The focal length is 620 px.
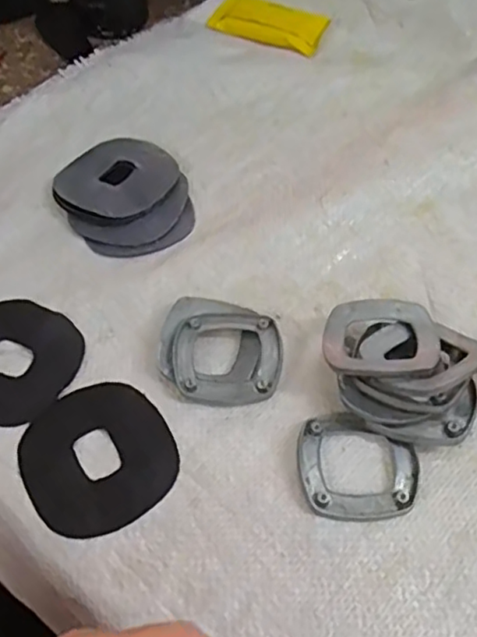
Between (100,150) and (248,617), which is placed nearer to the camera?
(248,617)

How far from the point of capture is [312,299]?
391 mm

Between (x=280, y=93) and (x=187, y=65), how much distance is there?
0.270 feet

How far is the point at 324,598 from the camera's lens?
290 millimetres

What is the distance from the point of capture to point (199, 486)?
322mm

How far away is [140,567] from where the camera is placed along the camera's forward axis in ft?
0.985

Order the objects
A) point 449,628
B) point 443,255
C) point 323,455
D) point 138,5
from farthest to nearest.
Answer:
point 138,5 > point 443,255 > point 323,455 > point 449,628

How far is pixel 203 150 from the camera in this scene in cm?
47.5

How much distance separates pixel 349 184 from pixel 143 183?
0.144 m

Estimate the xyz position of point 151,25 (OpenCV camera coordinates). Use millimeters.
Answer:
(-82, -275, 591)

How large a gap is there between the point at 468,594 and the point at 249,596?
104 mm

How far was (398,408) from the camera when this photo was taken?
1.071ft

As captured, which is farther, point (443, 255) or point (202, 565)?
point (443, 255)

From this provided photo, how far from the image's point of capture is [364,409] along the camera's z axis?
0.330 m

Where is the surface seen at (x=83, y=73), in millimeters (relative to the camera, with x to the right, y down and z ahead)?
(-129, -204, 524)

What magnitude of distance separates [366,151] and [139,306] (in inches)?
8.05

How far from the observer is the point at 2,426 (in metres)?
0.341

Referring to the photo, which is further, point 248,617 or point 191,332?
point 191,332

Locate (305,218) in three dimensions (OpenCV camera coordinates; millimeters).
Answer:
(45, -67, 419)

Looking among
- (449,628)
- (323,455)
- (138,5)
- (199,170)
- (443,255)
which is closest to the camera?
(449,628)

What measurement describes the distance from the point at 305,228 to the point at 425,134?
0.418ft

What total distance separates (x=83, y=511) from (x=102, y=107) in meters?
0.328

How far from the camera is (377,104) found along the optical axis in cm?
50.1
